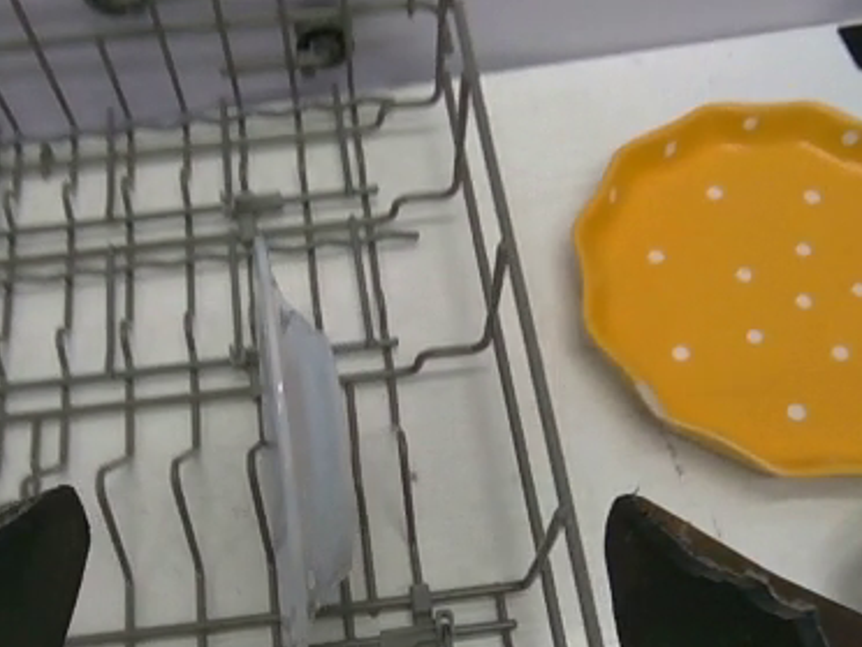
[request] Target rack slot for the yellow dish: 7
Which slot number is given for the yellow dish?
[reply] The yellow dish should go in slot 7.
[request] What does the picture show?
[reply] A wire dish rack holding an upright, pale translucent plate sits on a white surface beside a yellow dish with white dots, with dark gripper fingers at the lower edges.
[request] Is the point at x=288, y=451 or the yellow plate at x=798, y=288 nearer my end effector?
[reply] point at x=288, y=451
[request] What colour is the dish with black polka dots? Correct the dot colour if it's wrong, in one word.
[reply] White
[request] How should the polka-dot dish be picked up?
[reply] Gently, by its rim.
